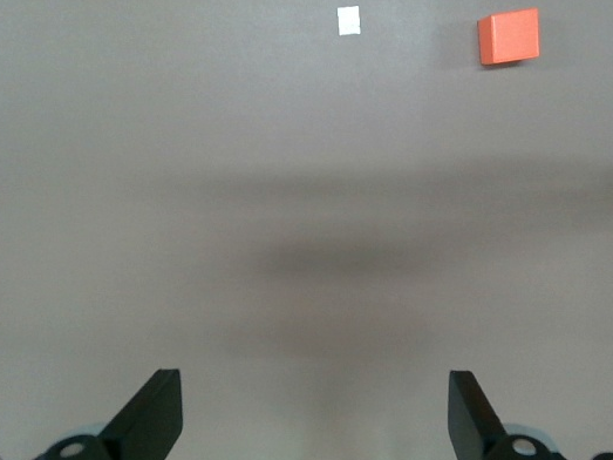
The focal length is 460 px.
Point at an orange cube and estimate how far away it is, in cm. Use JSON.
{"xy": [509, 34], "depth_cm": 47.5}
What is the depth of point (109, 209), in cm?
57.3
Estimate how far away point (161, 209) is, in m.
0.573
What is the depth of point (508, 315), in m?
0.609
